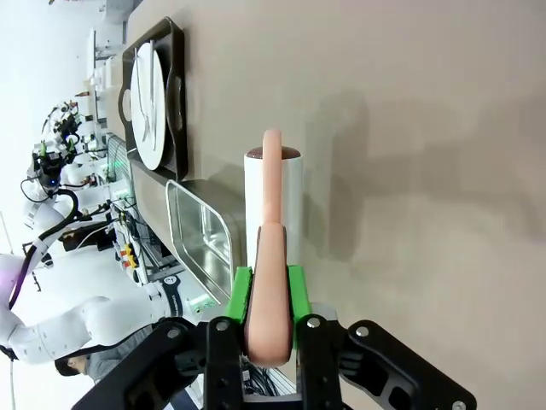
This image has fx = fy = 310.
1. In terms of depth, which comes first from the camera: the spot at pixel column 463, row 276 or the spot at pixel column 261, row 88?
the spot at pixel column 463, row 276
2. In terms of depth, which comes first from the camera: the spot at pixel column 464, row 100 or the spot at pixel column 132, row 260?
the spot at pixel column 464, row 100
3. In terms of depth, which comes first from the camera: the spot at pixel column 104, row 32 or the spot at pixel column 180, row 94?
the spot at pixel column 180, row 94
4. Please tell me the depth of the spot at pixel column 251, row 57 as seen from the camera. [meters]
roughly 0.299 meters
